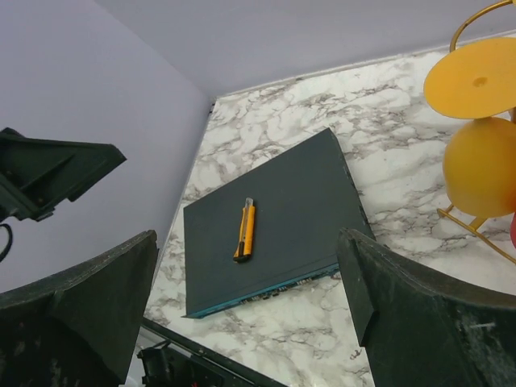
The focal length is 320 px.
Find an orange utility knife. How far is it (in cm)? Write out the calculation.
Pixel: (244, 249)
Opposite edges: (241, 262), (253, 201)
Apparent size = sqrt((253 - 241)^2 + (262 - 201)^2) = 62 px
True size ≈ 13.6 cm
Distance from the camera = focal length * true size / apparent size = 320 * 13.6 / 62 = 70.2 cm
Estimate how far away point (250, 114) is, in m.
0.921
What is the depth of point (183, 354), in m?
0.726
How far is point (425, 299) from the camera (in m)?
0.072
